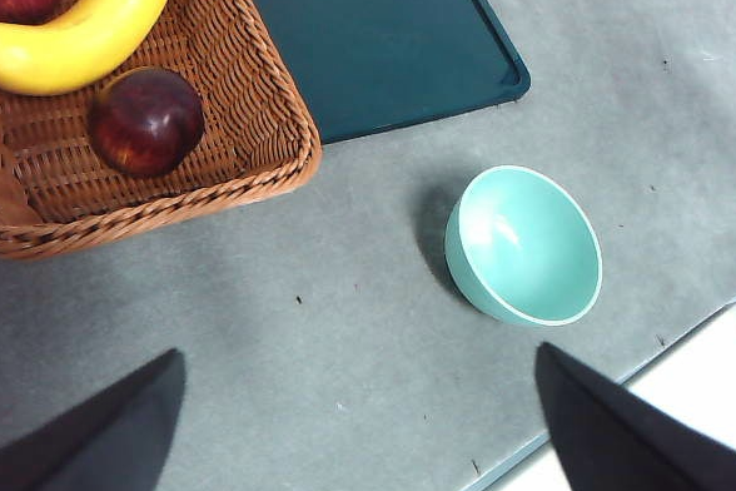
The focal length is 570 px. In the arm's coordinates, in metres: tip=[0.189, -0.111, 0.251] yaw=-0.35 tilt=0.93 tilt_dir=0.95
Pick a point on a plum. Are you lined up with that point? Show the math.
Plum: pixel (147, 120)
Going straight down, the gripper lands at: (221, 480)
Error right in the picture: about -0.071 m
Error up in the picture: about 0.170 m
Picture right, in the arm's axes = (cos(yaw), sin(yaw)) = (cos(-0.35), sin(-0.35)) = (0.939, -0.343)
Picture up, in the arm's axes = (-sin(yaw), cos(yaw)) = (0.343, 0.939)
Move = error right * picture right + error up * picture up = -0.071 * (0.939, -0.343) + 0.170 * (0.343, 0.939) = (-0.008, 0.184) m
New position = tip + move = (0.189, -0.111) + (-0.008, 0.184) = (0.181, 0.073) m
Distance to move = sqrt((-0.008)^2 + 0.184^2) = 0.184 m
Lined up (within 0.02 m)? 0.184 >= 0.02, so no
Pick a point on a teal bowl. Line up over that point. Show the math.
Teal bowl: pixel (523, 244)
Going straight down, the gripper lands at: (221, 480)
Error right in the picture: about 0.217 m
Error up in the picture: about 0.178 m
Picture right, in the arm's axes = (cos(yaw), sin(yaw)) = (cos(-0.35), sin(-0.35)) = (0.939, -0.343)
Picture up, in the arm's axes = (-sin(yaw), cos(yaw)) = (0.343, 0.939)
Move = error right * picture right + error up * picture up = 0.217 * (0.939, -0.343) + 0.178 * (0.343, 0.939) = (0.265, 0.093) m
New position = tip + move = (0.189, -0.111) + (0.265, 0.093) = (0.454, -0.018) m
Distance to move = sqrt(0.265^2 + 0.093^2) = 0.281 m
Lined up already (within 0.02 m)? 0.281 >= 0.02, so no
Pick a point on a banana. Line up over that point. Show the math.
Banana: pixel (84, 18)
Going straight down, the gripper lands at: (221, 480)
Error right in the picture: about -0.118 m
Error up in the picture: about 0.238 m
Picture right, in the arm's axes = (cos(yaw), sin(yaw)) = (cos(-0.35), sin(-0.35)) = (0.939, -0.343)
Picture up, in the arm's axes = (-sin(yaw), cos(yaw)) = (0.343, 0.939)
Move = error right * picture right + error up * picture up = -0.118 * (0.939, -0.343) + 0.238 * (0.343, 0.939) = (-0.029, 0.264) m
New position = tip + move = (0.189, -0.111) + (-0.029, 0.264) = (0.160, 0.153) m
Distance to move = sqrt((-0.029)^2 + 0.264^2) = 0.266 m
Lined up already (within 0.02 m)? 0.266 >= 0.02, so no
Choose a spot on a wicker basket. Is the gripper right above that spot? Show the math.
Wicker basket: pixel (259, 85)
Going straight down, the gripper lands at: (221, 480)
Error right in the picture: about -0.012 m (measured parallel to the ground, though from here the point appears right of the landing spot)
Error up in the picture: about 0.230 m
Picture right, in the arm's axes = (cos(yaw), sin(yaw)) = (cos(-0.35), sin(-0.35)) = (0.939, -0.343)
Picture up, in the arm's axes = (-sin(yaw), cos(yaw)) = (0.343, 0.939)
Move = error right * picture right + error up * picture up = -0.012 * (0.939, -0.343) + 0.230 * (0.343, 0.939) = (0.068, 0.220) m
New position = tip + move = (0.189, -0.111) + (0.068, 0.220) = (0.257, 0.109) m
Distance to move = sqrt(0.068^2 + 0.220^2) = 0.230 m
Lined up (within 0.02 m)? 0.230 >= 0.02, so no
